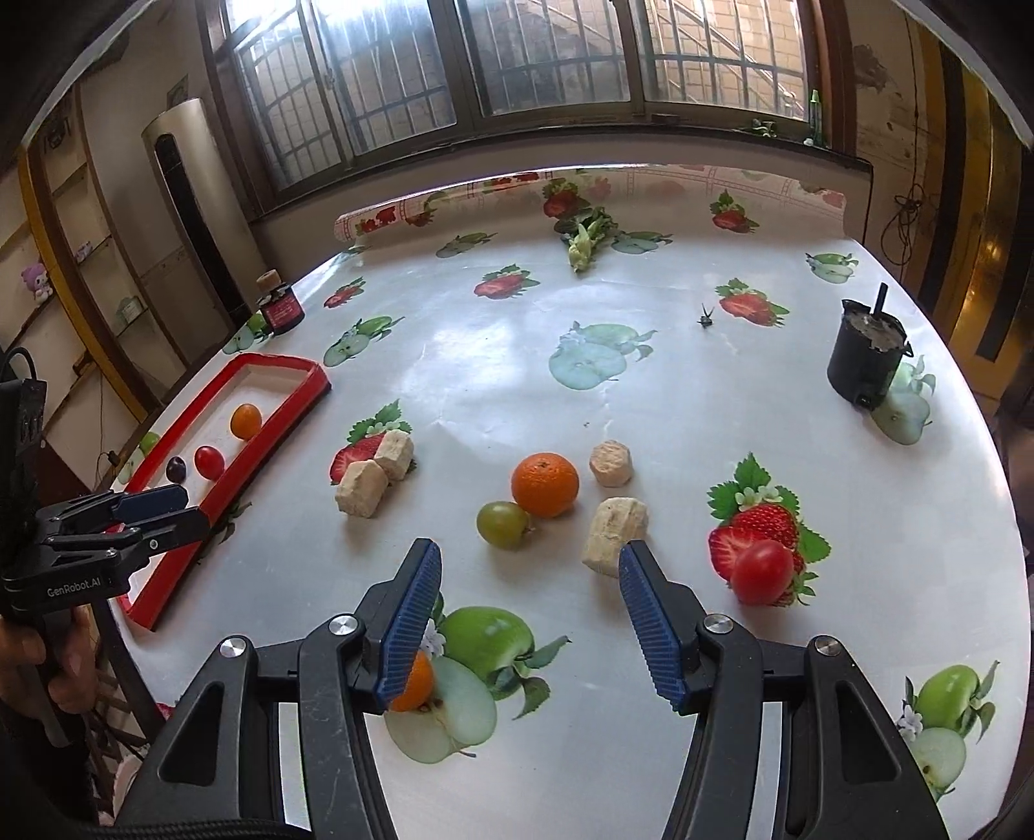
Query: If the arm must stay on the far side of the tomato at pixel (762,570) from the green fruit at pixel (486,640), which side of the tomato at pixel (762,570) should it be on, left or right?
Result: right
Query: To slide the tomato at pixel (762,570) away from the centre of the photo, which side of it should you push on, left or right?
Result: left
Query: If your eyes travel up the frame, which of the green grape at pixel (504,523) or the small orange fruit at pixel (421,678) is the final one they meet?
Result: the green grape
